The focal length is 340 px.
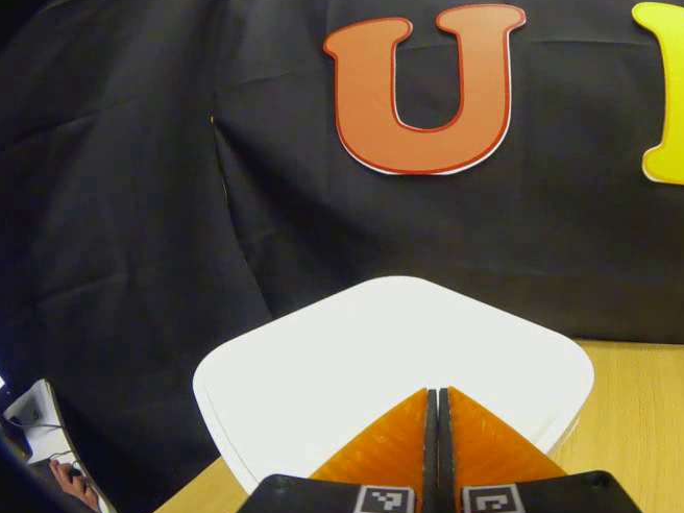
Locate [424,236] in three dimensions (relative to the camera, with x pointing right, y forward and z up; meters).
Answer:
(0.121, 0.476, 0.034)

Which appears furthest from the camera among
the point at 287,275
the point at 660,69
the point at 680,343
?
the point at 287,275

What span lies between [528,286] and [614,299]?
138mm

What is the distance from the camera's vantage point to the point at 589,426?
0.295 m

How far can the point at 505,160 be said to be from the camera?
36.5cm

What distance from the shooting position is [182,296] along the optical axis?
25.57 inches

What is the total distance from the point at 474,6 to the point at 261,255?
24.81 inches

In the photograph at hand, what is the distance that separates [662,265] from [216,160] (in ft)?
2.689

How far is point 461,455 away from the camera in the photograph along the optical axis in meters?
0.086

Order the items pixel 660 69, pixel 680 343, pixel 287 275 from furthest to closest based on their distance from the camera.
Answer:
pixel 287 275, pixel 680 343, pixel 660 69

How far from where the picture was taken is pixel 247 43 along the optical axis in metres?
0.539

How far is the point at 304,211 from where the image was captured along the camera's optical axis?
59.2 cm

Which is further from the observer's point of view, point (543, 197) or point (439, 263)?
point (439, 263)

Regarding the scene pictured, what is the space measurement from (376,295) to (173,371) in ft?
2.057

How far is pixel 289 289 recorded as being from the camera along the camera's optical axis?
0.695 m

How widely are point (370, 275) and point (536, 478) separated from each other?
1.697ft

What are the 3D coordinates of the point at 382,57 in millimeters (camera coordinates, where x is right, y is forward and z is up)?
(34, 411, 331)

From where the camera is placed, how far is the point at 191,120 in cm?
59.5

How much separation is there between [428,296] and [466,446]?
17.6cm

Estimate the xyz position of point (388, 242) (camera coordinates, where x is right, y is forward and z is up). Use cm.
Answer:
(7.2, 51.6, 2.5)

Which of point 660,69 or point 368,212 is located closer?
point 660,69

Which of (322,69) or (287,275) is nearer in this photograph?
(322,69)

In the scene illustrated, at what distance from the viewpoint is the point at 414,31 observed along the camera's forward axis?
1.215 ft
